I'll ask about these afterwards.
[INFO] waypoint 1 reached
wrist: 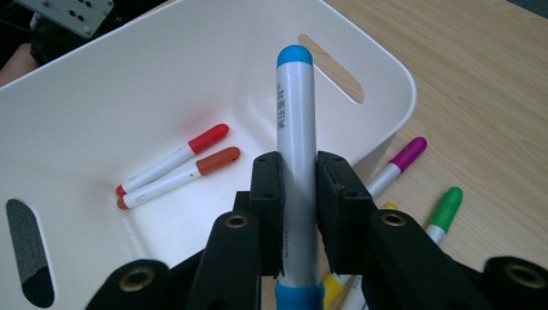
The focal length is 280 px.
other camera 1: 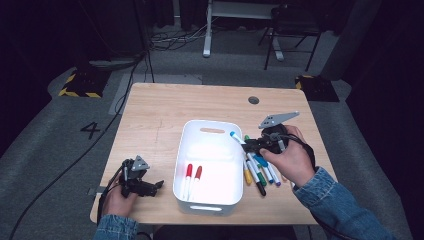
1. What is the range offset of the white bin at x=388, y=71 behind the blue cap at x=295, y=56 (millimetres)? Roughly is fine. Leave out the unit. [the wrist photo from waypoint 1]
66
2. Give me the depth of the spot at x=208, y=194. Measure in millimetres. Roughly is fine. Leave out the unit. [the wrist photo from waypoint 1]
289
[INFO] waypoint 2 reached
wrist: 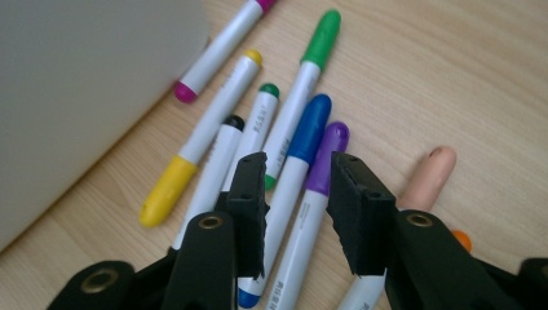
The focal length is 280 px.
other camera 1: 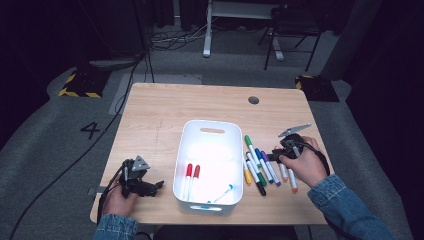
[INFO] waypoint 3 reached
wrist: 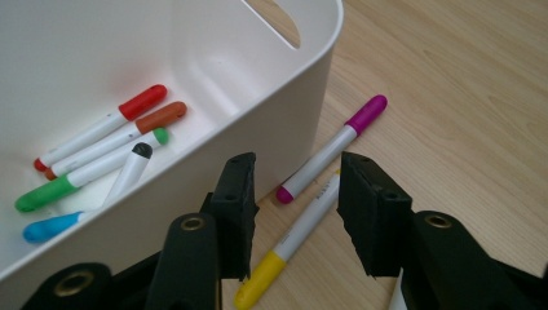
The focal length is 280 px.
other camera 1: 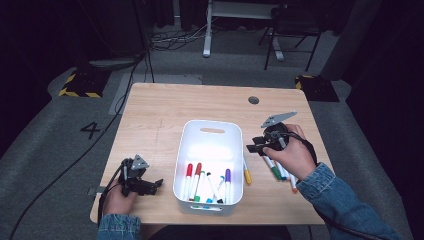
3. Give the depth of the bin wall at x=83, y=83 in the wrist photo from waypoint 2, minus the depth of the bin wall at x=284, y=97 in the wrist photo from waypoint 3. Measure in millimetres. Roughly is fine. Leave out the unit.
22
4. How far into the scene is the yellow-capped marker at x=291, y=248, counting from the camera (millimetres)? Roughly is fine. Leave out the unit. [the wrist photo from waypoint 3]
214
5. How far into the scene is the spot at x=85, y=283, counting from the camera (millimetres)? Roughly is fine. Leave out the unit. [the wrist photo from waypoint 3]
56
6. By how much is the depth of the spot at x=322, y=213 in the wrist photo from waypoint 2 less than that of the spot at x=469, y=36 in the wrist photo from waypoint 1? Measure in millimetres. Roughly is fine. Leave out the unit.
197
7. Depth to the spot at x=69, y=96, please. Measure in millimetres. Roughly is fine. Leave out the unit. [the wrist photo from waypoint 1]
212
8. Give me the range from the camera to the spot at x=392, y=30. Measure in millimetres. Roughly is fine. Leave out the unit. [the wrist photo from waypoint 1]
378
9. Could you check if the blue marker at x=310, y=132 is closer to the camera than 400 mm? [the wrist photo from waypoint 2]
yes
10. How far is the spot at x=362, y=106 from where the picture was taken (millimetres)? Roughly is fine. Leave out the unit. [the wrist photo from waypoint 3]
269
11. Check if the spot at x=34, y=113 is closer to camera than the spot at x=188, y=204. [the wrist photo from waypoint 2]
yes
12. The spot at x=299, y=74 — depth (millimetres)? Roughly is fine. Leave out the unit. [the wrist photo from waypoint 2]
187
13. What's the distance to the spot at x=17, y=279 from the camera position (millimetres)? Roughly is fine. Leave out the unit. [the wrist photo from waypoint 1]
164
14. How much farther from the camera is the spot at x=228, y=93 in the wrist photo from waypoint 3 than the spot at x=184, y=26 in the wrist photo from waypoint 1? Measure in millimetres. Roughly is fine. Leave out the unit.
49
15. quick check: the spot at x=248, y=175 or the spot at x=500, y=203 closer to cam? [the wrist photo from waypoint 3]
spot at x=248, y=175
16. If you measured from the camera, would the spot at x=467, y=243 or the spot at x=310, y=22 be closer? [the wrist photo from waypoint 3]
spot at x=467, y=243
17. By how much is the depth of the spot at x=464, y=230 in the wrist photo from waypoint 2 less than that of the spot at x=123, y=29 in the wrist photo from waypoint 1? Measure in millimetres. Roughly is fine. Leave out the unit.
37
